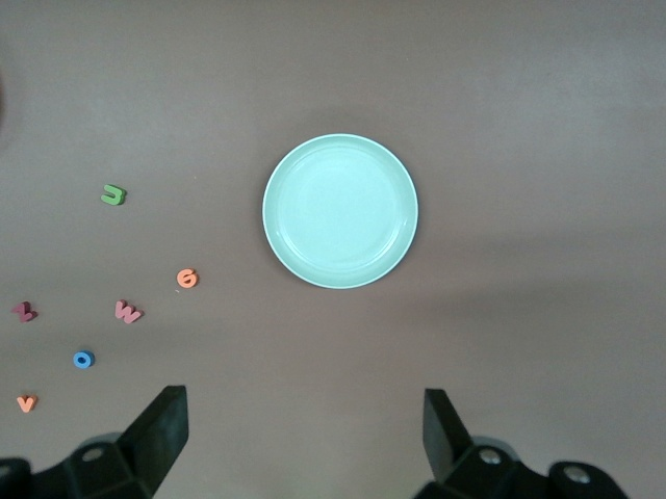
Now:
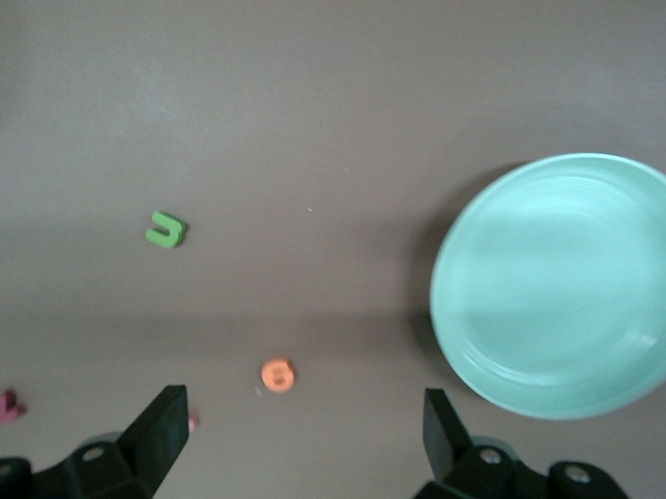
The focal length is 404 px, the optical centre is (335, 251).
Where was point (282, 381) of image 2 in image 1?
[189, 281]
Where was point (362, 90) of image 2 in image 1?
[216, 107]
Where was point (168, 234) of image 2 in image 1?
[114, 197]
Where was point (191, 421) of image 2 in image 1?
[138, 313]
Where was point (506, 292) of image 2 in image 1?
[312, 218]
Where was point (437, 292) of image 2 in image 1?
[267, 218]
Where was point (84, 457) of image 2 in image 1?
on the gripper
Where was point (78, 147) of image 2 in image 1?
[58, 149]
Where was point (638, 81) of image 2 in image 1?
[368, 93]
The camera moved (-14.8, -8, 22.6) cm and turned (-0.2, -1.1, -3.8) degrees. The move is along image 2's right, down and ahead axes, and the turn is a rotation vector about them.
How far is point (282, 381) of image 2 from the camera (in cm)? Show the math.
In image 1: (189, 281)
Lens distortion: small
With the camera's turn undone = (189, 281) rotated by (0.2, 1.1, 3.8) degrees = (196, 270)
Parallax in y = 270 - 381 = -111 px
Pixels from centre = 270 - 251 = 19 px
Depth = (focal length * move down - pixels from centre * move ahead) / parallax = (404 * (-8) - 19 * 22.6) / (-111) = (-3232 - 429.4) / (-111) = -3661.4 / (-111) = 33.0 cm
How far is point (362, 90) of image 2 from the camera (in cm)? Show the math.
In image 1: (216, 107)
Lens distortion: small
With the camera's turn undone = (216, 107) rotated by (0.2, 1.1, 3.8) degrees = (234, 99)
Parallax in x = 234 - 362 = -128 px
Pixels from centre = 234 - 335 = -101 px
Depth = (focal length * move right - pixels from centre * move ahead) / parallax = (404 * (-14.8) - (-101) * 22.6) / (-128) = (-5979.2 - (-2282.6)) / (-128) = -3696.6 / (-128) = 28.9 cm
